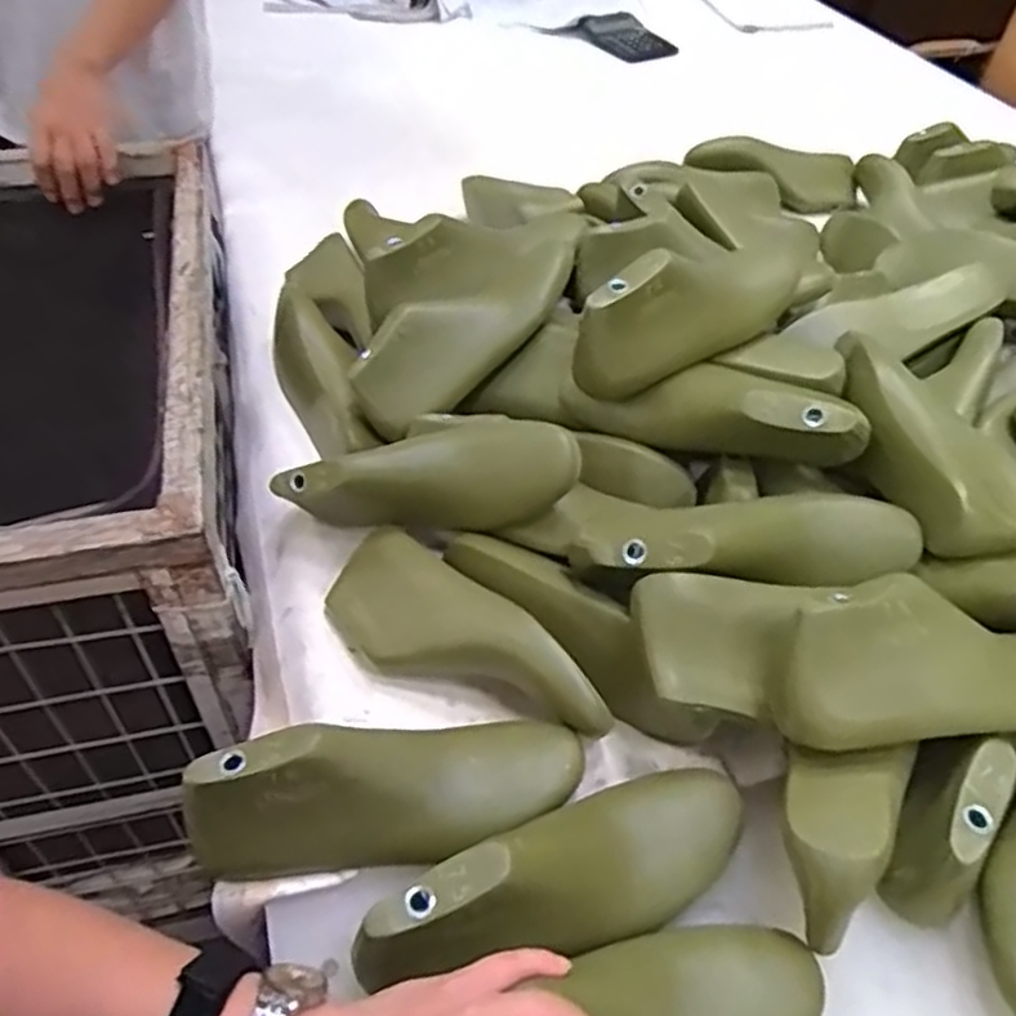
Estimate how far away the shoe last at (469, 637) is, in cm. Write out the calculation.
Edges: (344, 567), (602, 736)
Real span ≈ 22.1 cm
Span in pixels = sqrt((602 - 344)^2 + (736 - 567)^2) = 308 px
Focal length ≈ 850 px
Distance from the camera = focal length * real span / span in pixels = 850 * 22.1 / 308 = 61.0 cm
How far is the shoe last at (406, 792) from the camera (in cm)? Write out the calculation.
Edges: (184, 812), (584, 771)
Real span ≈ 24.6 cm
Span in pixels = sqrt((584 - 184)^2 + (812 - 771)^2) = 402 px
Distance from the camera = focal length * real span / span in pixels = 850 * 24.6 / 402 = 52.0 cm
